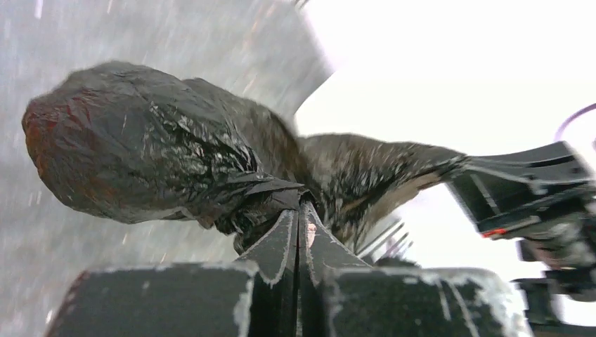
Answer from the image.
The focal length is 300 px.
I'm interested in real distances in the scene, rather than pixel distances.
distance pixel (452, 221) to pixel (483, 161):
58 centimetres.
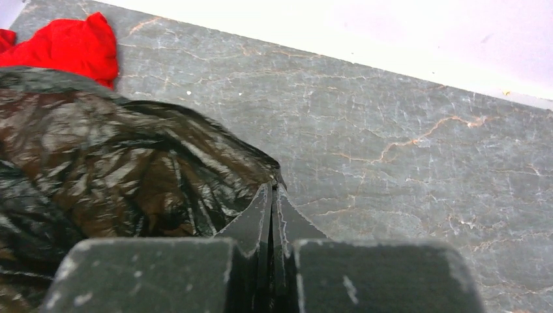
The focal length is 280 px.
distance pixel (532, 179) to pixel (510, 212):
7 centimetres.
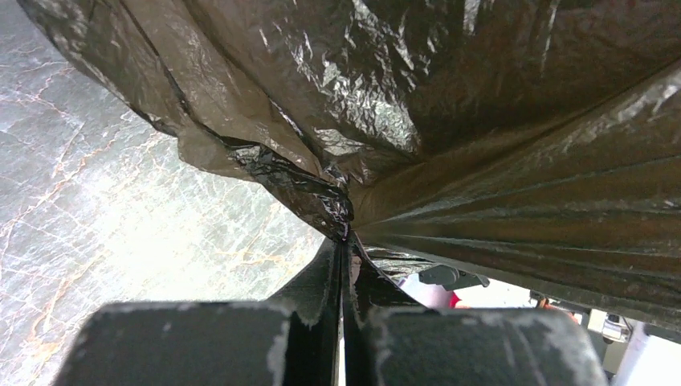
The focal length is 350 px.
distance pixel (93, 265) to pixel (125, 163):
7 centimetres.
